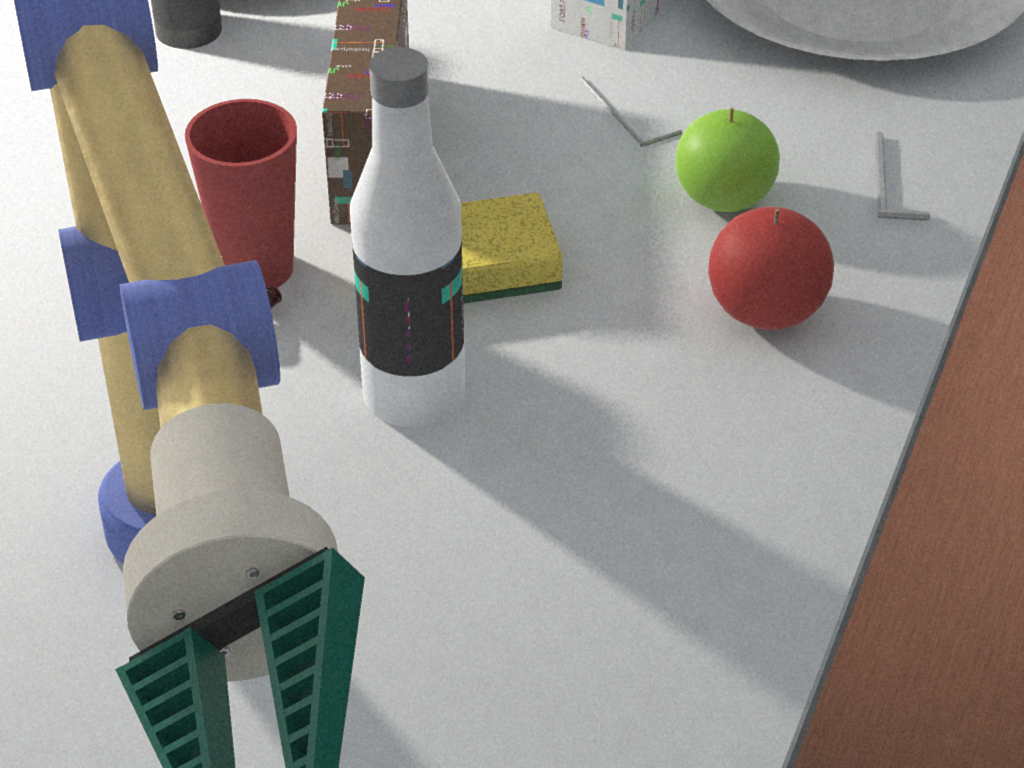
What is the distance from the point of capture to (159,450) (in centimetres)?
85.3

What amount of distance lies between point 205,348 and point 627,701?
1.041ft

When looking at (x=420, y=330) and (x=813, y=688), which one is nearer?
(x=813, y=688)

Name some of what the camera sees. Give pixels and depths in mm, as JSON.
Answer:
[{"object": "hex key", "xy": [625, 124], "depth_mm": 1424}, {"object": "bottle", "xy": [407, 255], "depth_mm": 1130}]

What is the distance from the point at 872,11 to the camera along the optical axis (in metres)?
1.520

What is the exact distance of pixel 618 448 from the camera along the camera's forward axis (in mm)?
1206

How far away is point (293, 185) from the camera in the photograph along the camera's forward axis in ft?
4.155

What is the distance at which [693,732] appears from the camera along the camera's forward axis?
41.75 inches

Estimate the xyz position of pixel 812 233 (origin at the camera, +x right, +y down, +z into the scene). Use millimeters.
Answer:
(177, -88, 1245)

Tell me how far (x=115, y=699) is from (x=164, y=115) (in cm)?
30.7

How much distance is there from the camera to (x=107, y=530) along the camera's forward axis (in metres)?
1.130

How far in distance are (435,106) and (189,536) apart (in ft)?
2.318

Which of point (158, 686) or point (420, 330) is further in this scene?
point (420, 330)

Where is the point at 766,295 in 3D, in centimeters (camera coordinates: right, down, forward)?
(14.8, -5.2, 123.5)

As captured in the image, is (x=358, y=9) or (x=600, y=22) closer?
(x=358, y=9)

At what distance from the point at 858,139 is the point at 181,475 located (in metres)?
0.715

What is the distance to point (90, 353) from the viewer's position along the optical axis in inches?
49.79

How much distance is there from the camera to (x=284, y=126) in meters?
1.266
